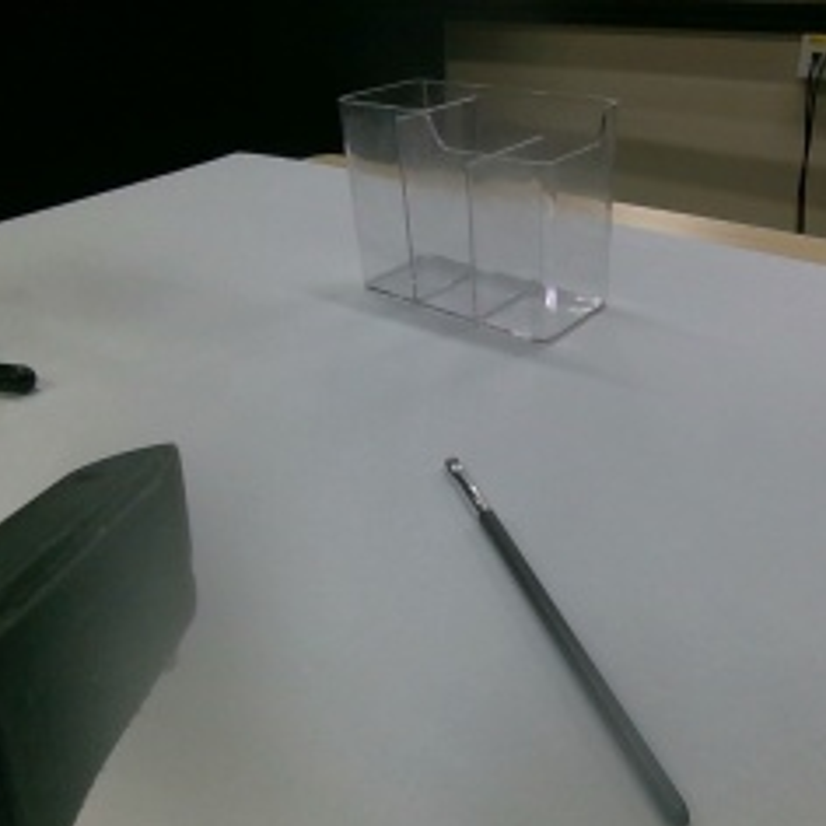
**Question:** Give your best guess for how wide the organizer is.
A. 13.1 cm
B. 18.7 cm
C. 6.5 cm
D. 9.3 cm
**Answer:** A.

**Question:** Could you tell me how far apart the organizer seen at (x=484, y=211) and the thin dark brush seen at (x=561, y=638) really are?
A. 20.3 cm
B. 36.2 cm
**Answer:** A.

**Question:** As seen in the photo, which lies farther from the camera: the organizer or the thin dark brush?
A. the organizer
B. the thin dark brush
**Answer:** A.

